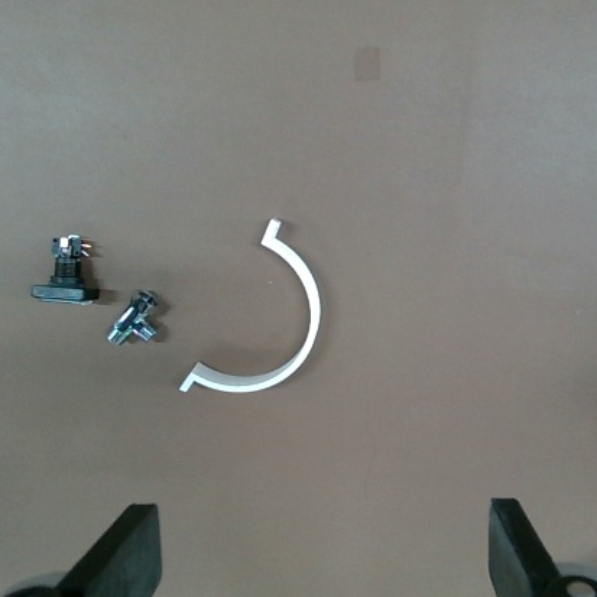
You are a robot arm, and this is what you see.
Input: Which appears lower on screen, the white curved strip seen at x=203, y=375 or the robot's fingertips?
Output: the robot's fingertips
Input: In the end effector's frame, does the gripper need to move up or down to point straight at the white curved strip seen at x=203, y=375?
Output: down
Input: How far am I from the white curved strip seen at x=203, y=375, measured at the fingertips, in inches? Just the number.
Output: 16.9
